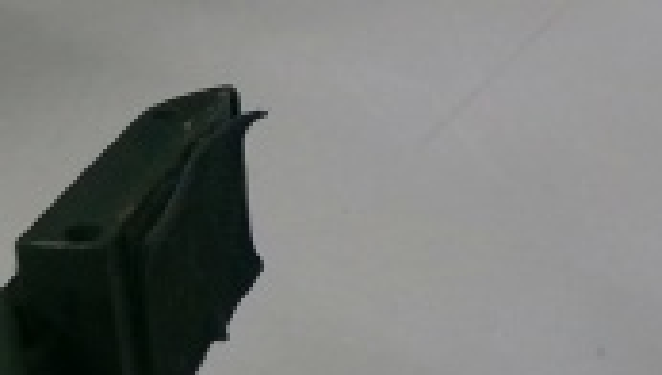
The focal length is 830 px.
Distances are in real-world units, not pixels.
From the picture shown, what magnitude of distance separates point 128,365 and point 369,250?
0.434ft

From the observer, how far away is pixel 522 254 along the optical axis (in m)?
0.193

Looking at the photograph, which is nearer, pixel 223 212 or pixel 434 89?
pixel 223 212

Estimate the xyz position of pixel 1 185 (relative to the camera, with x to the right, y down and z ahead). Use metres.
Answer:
(-0.096, -0.001, 0.261)

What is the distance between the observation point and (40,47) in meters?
0.328

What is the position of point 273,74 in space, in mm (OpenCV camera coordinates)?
(-18, -38, 279)

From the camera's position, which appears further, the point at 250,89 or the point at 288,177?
the point at 250,89

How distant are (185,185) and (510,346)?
0.110 metres

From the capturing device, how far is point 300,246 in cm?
21.2

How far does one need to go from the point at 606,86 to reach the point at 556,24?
0.040 metres

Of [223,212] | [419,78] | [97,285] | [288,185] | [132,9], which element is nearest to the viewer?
[97,285]

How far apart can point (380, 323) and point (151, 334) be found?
0.376 ft

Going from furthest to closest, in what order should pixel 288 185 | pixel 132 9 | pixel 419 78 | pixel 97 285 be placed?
pixel 132 9, pixel 419 78, pixel 288 185, pixel 97 285

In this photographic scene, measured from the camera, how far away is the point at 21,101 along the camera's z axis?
0.299 metres

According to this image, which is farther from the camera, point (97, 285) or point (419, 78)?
point (419, 78)

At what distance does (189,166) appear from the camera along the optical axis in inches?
3.36

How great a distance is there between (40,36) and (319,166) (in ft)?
0.518

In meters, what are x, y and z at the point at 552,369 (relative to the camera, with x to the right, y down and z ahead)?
(0.045, 0.037, 0.168)

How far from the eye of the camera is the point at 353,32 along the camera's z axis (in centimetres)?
28.9

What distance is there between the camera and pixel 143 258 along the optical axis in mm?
76

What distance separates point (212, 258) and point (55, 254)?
22mm

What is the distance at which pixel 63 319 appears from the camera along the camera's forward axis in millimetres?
75

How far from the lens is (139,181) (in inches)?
3.22
